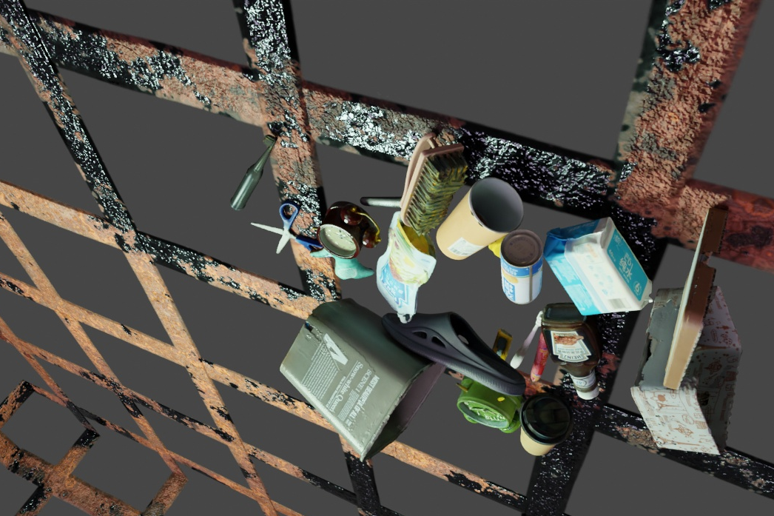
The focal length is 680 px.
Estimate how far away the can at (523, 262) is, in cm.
89.0
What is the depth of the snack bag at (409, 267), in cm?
106.0
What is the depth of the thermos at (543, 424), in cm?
120.5
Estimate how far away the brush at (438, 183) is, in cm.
89.8
